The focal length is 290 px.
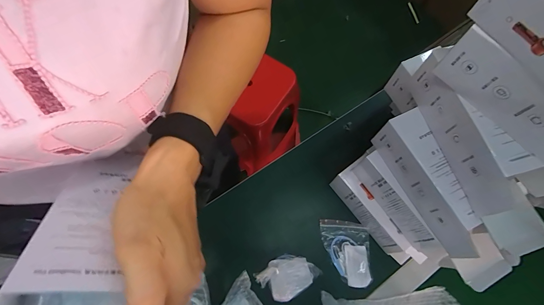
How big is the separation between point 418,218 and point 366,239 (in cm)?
13.5

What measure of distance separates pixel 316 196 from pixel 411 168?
0.220 meters

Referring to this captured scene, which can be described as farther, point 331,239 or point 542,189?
point 331,239

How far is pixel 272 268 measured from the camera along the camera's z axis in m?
0.493

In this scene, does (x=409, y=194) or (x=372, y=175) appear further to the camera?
(x=372, y=175)

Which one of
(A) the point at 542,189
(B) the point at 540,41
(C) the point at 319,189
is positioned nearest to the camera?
(B) the point at 540,41

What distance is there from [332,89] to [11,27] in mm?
1155

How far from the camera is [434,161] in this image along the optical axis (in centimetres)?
36.6

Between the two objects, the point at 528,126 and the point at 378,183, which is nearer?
the point at 528,126

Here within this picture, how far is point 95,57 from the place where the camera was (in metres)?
0.151

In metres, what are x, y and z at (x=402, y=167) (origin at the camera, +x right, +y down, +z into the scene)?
(0.183, 0.021, 0.400)

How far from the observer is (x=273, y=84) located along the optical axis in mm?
985

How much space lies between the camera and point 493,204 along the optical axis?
0.308 m

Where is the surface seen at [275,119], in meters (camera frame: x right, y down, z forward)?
(0.013, -0.123, 1.058)

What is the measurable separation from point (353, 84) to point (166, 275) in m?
1.077

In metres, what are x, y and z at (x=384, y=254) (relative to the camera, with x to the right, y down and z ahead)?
(0.209, 0.190, 0.533)

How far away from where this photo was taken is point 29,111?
0.155 meters

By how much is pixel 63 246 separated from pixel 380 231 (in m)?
0.449

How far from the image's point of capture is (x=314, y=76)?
125.9 centimetres

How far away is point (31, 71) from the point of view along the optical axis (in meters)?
0.144

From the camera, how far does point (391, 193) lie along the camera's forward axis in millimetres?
437

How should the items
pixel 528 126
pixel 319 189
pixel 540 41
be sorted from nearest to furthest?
pixel 540 41 < pixel 528 126 < pixel 319 189

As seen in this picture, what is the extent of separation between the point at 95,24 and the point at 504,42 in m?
0.313
